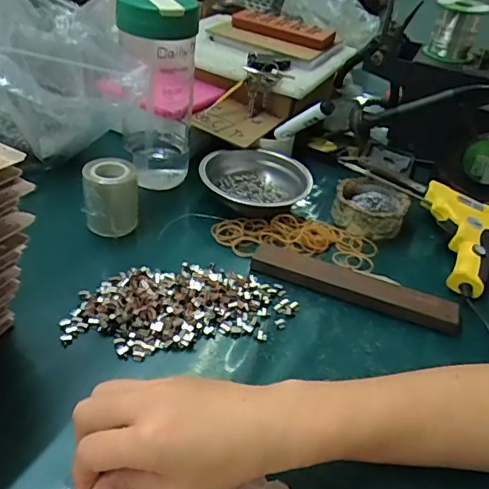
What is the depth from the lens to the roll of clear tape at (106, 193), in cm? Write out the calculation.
Edge pixels: (110, 157), (110, 238)
True size across the view ≈ 8.2 cm
Size in the image = 238 - 157 = 81 px
Focal length ≈ 490 px
Distance from the camera = focal length · true size / size in the image = 490 · 8.2 / 81 = 49.6 cm
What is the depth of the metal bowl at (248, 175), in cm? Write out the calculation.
Edge pixels: (199, 177), (312, 177)
True size across the view ≈ 13.2 cm
Size in the image = 312 - 199 = 113 px
Distance from the camera = focal length · true size / size in the image = 490 · 13.2 / 113 = 57.2 cm
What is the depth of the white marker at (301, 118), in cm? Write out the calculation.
Edge pixels: (274, 138), (333, 103)
True size across the view ≈ 8.4 cm
Size in the image = √((333 - 274)² + (138 - 103)²) = 69 px
Distance from the camera = focal length · true size / size in the image = 490 · 8.4 / 69 = 59.7 cm
